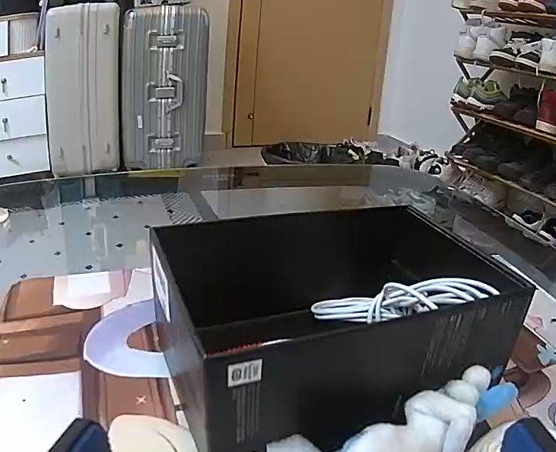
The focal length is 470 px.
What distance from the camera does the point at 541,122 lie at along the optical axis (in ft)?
4.679

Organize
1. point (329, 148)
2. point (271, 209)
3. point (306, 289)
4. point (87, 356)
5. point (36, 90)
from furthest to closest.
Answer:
point (36, 90)
point (329, 148)
point (271, 209)
point (306, 289)
point (87, 356)

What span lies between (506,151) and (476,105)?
21.6 centimetres

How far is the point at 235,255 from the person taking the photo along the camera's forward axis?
0.906 feet

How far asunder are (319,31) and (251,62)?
42.5cm

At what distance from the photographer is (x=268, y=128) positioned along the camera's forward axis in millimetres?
2566

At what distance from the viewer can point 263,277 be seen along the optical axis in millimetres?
288

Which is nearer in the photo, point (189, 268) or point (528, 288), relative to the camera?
point (528, 288)

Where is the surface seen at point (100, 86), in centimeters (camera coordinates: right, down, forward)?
(-69.6, -56.2, 169.7)

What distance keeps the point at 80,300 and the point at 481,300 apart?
10.35 inches

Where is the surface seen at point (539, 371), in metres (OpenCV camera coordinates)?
(0.175, 0.093, 0.266)

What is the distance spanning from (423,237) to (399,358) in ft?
0.400

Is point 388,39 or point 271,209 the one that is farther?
point 388,39

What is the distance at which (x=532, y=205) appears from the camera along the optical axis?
1608mm

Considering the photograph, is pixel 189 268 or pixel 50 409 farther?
pixel 189 268

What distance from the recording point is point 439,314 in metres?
0.195

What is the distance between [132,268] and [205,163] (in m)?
1.884

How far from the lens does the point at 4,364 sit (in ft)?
0.784

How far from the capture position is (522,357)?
0.282 meters

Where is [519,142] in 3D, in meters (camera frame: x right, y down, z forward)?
(0.954, -0.358, 1.674)

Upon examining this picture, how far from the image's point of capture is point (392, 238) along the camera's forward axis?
1.039 feet

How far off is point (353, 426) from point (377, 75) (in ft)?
8.899

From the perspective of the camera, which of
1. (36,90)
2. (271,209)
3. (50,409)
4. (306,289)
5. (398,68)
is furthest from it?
(398,68)
